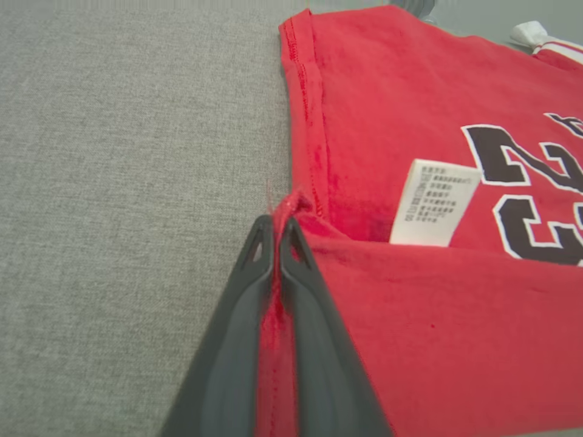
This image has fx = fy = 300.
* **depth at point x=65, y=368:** 10 centimetres
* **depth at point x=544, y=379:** 13 centimetres
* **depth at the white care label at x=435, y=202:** 11 centimetres
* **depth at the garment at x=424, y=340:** 12 centimetres
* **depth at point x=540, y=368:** 13 centimetres
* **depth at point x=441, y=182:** 11 centimetres
